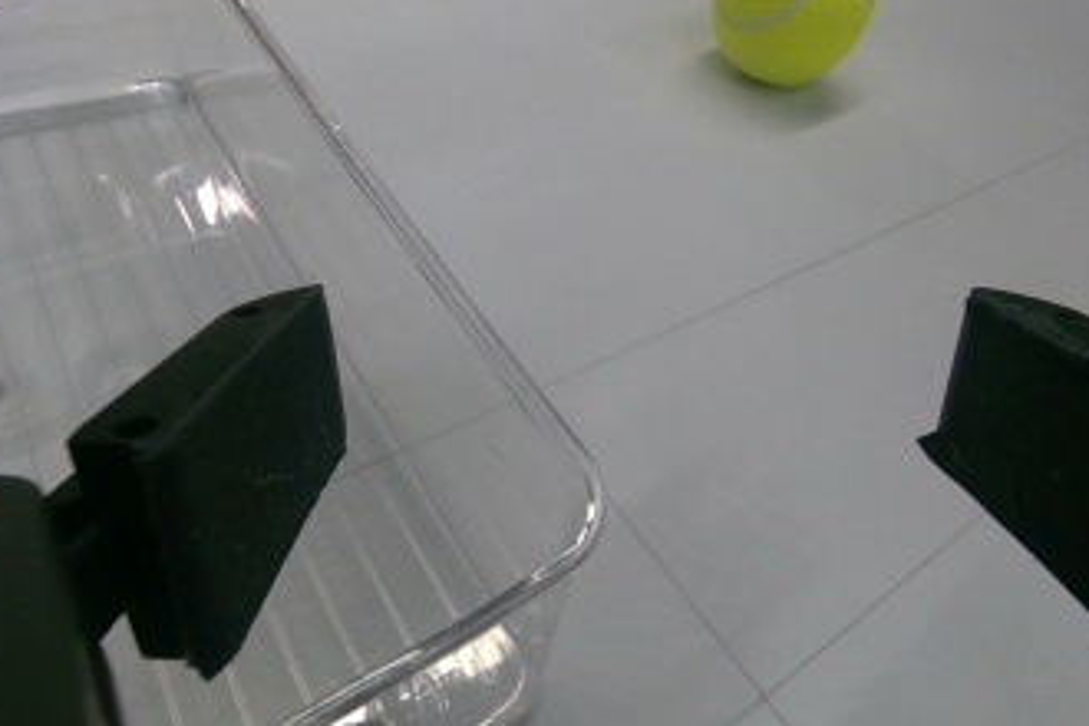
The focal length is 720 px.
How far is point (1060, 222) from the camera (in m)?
0.28
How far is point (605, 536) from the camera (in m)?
0.17
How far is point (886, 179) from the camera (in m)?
0.28
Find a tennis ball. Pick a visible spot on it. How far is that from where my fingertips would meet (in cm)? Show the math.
Where the fingertips would meet: pixel (629, 355), depth ≈ 10.8 cm
Tennis ball: pixel (790, 31), depth ≈ 28.0 cm
Forward = object depth - fingertip depth = 28.0 - 10.8 = 17.2 cm
Right of the fingertips ≈ 7.1 cm
Down from the fingertips ≈ -13.5 cm
Total distance = √(forward² + right² + down²) = √(17.2² + 7.1² + (-13.5)²) = 23.0 cm
